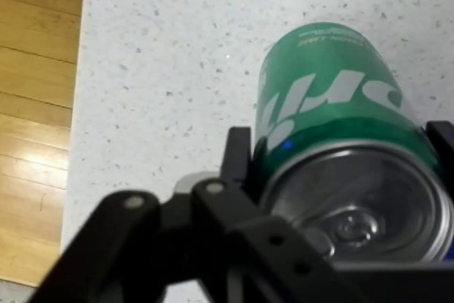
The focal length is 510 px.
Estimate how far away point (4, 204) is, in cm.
138.8
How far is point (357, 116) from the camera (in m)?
0.14
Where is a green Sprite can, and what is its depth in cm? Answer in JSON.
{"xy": [344, 154], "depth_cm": 13.4}
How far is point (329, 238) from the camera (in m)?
0.14
